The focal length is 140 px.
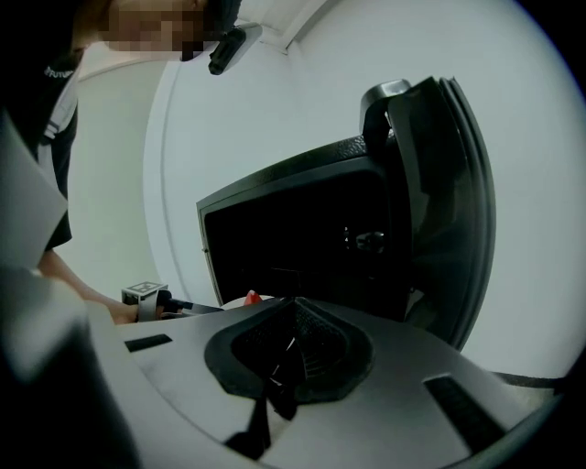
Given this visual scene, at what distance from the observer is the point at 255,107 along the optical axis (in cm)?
46.9

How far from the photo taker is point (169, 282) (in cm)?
47.0

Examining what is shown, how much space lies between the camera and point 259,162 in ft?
1.72

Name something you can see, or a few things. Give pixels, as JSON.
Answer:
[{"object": "plate", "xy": [235, 301]}, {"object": "fridge", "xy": [294, 229]}]

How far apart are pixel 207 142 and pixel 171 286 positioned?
641mm

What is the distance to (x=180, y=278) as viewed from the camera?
1.629 feet

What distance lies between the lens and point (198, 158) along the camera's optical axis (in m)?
0.45

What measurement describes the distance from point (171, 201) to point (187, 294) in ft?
1.38

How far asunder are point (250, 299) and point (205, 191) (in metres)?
0.52

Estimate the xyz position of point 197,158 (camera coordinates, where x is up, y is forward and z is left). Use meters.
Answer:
(0.296, 0.450, 0.389)

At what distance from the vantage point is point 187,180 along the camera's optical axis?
1.480 ft

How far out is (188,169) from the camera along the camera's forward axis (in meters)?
0.44

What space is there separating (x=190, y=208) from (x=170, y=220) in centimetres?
9.7

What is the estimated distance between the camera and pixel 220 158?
488 mm

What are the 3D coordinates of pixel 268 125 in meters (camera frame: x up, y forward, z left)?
(0.457, 0.502, 0.109)
